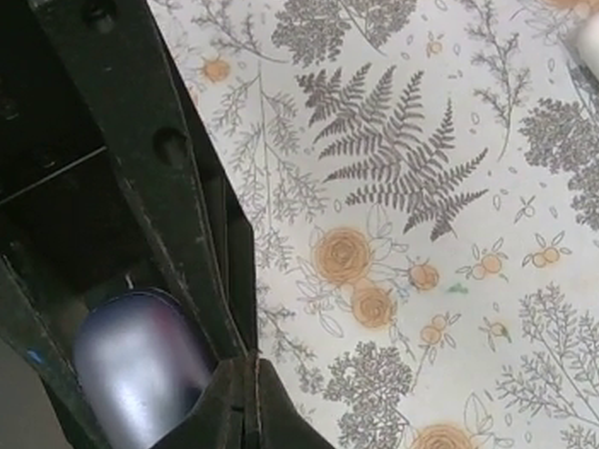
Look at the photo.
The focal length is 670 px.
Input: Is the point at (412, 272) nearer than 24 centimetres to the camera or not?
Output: no
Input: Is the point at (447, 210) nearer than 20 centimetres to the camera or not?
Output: no
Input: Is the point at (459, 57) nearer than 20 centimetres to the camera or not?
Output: no
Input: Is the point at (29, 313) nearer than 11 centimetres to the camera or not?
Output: no
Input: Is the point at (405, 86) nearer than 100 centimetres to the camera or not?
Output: yes
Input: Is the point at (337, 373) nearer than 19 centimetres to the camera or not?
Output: no
